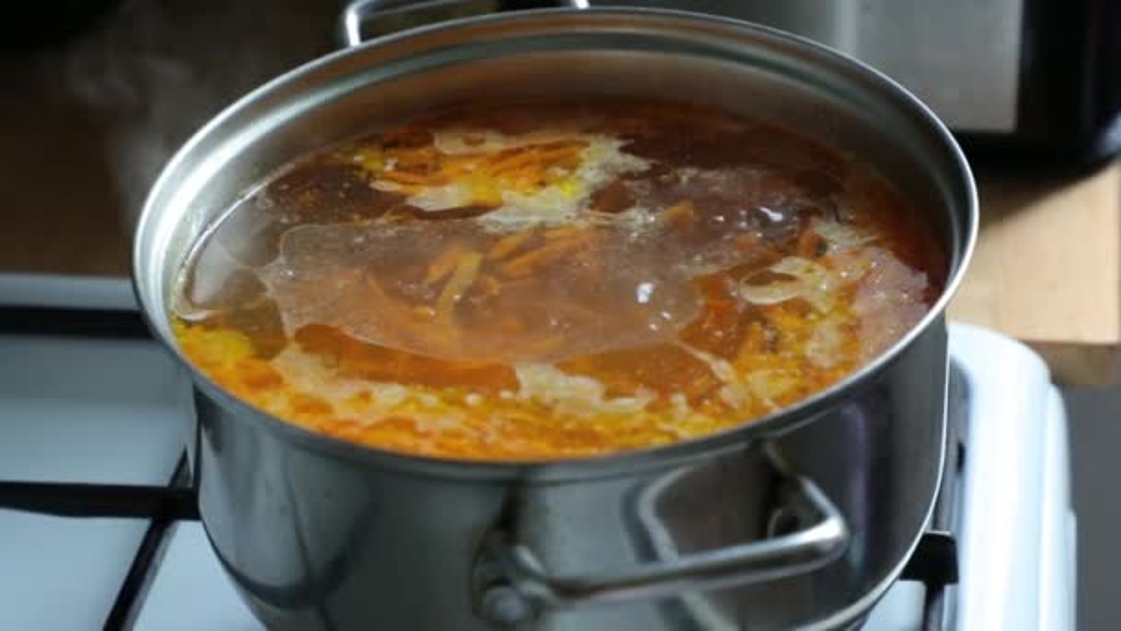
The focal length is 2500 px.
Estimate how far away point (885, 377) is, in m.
0.710
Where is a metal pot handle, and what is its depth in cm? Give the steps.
Location: (666, 576)
Edges: (478, 602), (847, 532)
Size in pixels = sqrt((847 - 478)**2 + (602 - 532)**2) = 376 px
True size ~ 10.0 cm
Distance from the camera = focal length * true size / size in pixels = 2500 * 10.0 / 376 = 66.5 cm
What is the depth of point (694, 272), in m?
0.821
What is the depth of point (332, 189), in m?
0.889
